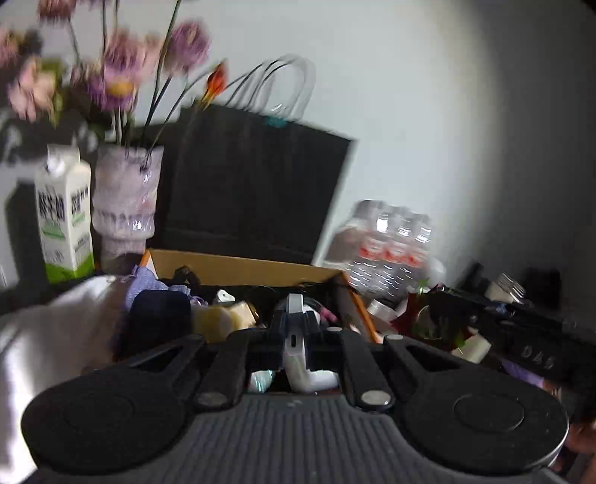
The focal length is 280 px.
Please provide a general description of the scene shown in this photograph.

A black gripper occupies the foreground, facing an open box filled with assorted items. Behind the box are a large black paper bag, a vase of flowers, a white and green carton, and a group of clear plastic bottles. A pale wall forms the background.

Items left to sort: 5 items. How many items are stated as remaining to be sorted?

5 items.

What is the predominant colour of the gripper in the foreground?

The gripper is predominantly black.

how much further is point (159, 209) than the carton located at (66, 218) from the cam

About 114 mm.

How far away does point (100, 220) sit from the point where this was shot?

About 362 mm.

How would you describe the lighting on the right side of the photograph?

Dim and heavily shadowed.

